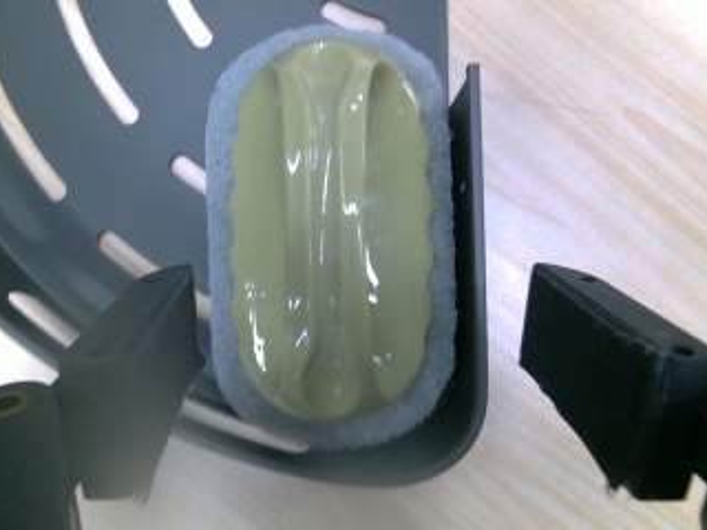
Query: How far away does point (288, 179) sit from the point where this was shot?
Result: 5.4 inches
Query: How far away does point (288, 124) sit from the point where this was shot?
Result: 5.4 inches
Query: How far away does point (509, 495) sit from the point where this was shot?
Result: 7.1 inches
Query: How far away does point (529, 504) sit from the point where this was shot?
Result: 7.1 inches
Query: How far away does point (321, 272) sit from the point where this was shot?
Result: 5.3 inches
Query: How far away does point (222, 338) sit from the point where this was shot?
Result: 6.0 inches
